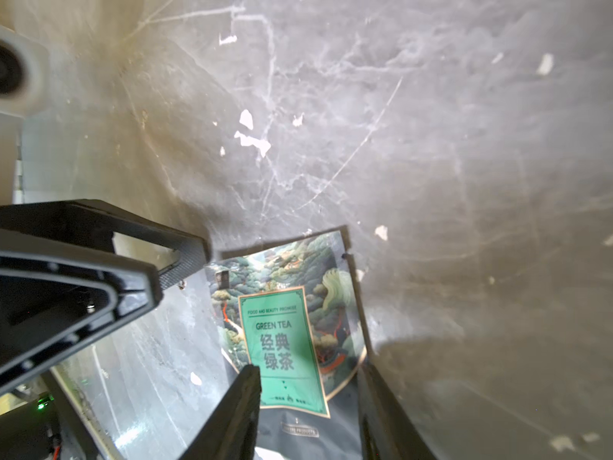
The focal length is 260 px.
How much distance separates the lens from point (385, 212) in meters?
0.093

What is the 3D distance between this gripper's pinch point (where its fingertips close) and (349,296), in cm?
3.3

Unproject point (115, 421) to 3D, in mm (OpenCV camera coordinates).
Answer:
(-181, 169, 241)

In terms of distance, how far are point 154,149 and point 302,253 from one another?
129mm

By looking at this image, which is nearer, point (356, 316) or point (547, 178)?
point (547, 178)

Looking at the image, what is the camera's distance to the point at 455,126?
0.262ft

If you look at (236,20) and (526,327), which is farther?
(236,20)

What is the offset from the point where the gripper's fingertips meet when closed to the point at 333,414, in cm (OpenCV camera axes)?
(1.1, 2.1, 1.3)

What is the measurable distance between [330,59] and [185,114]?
0.308 feet

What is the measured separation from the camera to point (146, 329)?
194 millimetres

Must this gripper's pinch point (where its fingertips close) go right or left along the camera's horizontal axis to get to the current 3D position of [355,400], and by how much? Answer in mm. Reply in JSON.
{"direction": "right", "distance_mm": 19}

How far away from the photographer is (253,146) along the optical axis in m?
0.124

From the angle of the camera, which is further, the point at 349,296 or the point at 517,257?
the point at 349,296

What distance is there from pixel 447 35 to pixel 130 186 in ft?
0.680

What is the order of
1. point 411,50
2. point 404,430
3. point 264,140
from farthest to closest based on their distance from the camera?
1. point 264,140
2. point 411,50
3. point 404,430

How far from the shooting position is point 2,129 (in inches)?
4.62

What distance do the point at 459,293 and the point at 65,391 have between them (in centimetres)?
44.1

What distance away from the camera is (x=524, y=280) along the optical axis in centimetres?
7.4

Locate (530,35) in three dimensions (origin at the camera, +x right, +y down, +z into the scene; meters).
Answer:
(0.060, -0.049, 0.070)

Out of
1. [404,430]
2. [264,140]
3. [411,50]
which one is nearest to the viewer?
[404,430]

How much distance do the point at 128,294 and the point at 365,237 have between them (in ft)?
0.301

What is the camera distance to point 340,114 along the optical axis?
9.9 cm

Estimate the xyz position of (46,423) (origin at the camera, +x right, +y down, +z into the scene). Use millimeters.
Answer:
(-298, 206, 292)

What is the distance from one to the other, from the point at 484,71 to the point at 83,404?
1.411 ft

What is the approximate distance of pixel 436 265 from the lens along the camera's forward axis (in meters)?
0.085

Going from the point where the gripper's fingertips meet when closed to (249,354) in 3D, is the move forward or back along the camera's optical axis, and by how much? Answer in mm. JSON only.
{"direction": "forward", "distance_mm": 36}

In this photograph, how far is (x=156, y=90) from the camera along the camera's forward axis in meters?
0.164
